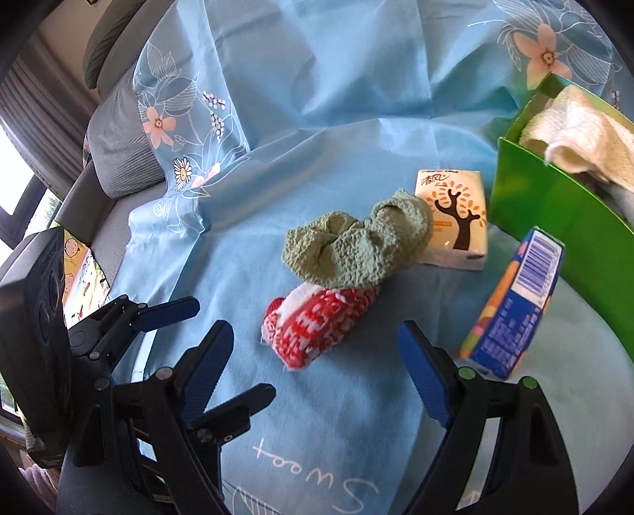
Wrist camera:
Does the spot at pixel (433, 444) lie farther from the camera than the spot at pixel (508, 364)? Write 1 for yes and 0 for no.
1
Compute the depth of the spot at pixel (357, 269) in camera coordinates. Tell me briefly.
It's roughly 12.2 cm from the lens.
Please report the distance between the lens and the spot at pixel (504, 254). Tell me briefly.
It's about 12.8 cm away.
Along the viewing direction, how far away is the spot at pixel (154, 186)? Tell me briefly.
Looks like 47.5 cm.
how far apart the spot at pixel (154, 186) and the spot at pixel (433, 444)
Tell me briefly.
The distance is about 66.2 cm.
